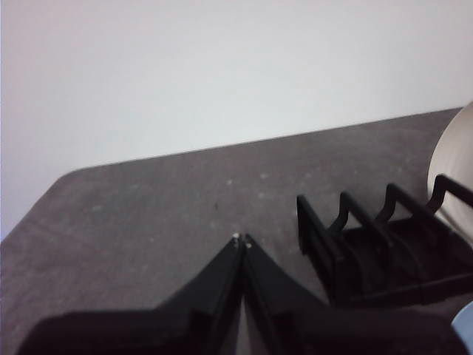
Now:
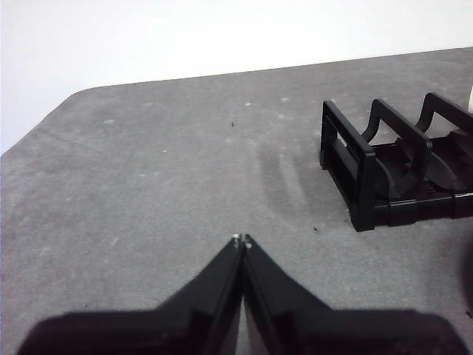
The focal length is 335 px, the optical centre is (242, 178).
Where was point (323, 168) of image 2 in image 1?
[302, 253]
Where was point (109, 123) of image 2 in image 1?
[97, 210]
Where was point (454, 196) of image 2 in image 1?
[421, 285]
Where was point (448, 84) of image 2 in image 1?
[411, 155]
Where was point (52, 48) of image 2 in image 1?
[40, 135]
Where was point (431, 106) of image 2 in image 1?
[393, 195]
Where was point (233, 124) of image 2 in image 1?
[216, 206]
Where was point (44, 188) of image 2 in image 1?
[35, 291]
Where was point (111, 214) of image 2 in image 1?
hidden
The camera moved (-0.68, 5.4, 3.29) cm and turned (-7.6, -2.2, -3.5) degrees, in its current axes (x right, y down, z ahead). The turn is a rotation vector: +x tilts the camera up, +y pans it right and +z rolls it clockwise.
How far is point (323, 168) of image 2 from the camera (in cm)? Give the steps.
In image 1: (302, 253)
Lens distortion: small
Corrected for the turn = (302, 253) rotated by (7.6, 2.2, 3.5) degrees = (311, 212)
Parallax in y = 212 - 168 = 44 px
Pixels from centre = 212 - 178 = 34 px
Depth = (focal length * move down - pixels from centre * move ahead) / parallax = (335 * 5.4 - 34 * 3.29) / 44 = (1809 - 111.86) / 44 = 1697.14 / 44 = 38.6 cm
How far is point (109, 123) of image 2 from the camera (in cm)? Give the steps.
In image 1: (97, 210)
Lens distortion: small
Corrected for the turn = (97, 210) rotated by (7.6, 2.2, 3.5) degrees = (112, 157)
Parallax in y = 157 - 123 = 34 px
Pixels from centre = 157 - 178 = -21 px
Depth = (focal length * move down - pixels from centre * move ahead) / parallax = (335 * 5.4 - (-21) * 3.29) / 34 = (1809 - (-69.09)) / 34 = 1878.09 / 34 = 55.2 cm
